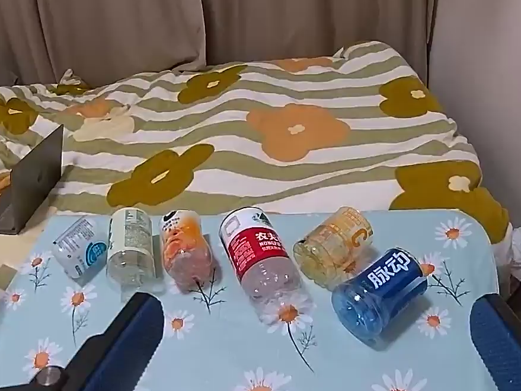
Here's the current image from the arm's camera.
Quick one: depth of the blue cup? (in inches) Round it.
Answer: The distance between the lens and the blue cup is 13 inches.
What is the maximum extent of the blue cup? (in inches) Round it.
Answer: The physical length of the blue cup comes to roughly 4 inches.
